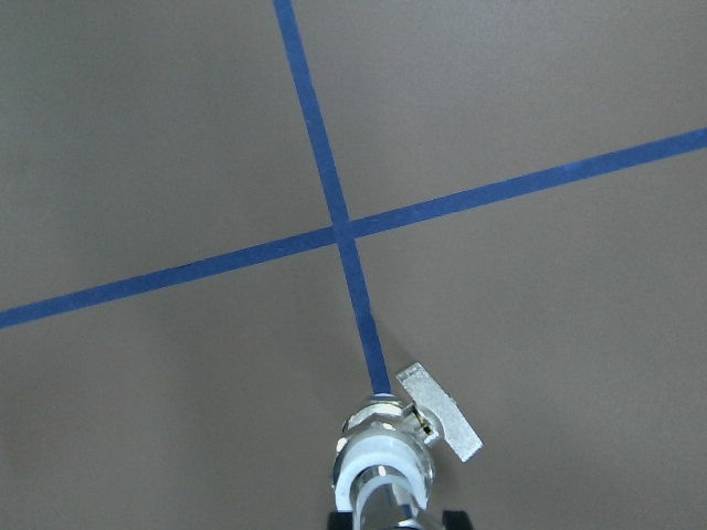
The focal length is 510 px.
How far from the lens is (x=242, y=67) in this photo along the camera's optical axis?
29.4cm

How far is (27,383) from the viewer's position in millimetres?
304

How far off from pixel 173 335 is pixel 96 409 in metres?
0.07

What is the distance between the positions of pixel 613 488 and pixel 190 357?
241 millimetres

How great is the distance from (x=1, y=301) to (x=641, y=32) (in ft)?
1.30

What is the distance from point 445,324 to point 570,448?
93 mm

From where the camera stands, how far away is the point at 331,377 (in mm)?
285

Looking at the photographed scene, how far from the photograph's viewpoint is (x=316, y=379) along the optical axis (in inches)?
11.24

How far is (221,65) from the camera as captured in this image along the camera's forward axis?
0.29 m

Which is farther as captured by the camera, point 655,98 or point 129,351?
point 129,351

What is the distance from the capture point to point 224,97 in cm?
29.5

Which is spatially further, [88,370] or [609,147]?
[88,370]

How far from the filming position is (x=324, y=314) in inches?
11.25

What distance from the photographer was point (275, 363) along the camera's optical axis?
0.29 m

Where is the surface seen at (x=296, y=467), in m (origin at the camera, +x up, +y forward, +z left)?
(-0.115, 0.286, 0.032)

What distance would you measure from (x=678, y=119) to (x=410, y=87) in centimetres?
14.3

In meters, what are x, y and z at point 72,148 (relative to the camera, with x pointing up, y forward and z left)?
(0.069, 0.304, 0.168)

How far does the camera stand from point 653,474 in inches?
10.46

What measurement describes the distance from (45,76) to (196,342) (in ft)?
0.61

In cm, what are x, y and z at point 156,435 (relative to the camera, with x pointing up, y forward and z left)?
(-10.0, 29.5, 11.4)

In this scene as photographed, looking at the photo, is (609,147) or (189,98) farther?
(189,98)
